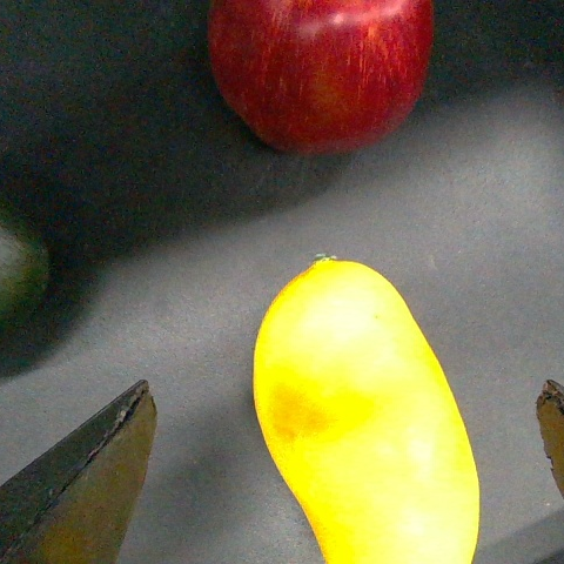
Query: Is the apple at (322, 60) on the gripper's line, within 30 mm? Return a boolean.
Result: False
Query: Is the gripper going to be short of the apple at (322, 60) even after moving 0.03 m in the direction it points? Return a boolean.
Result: True
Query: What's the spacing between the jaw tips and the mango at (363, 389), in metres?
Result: 0.027
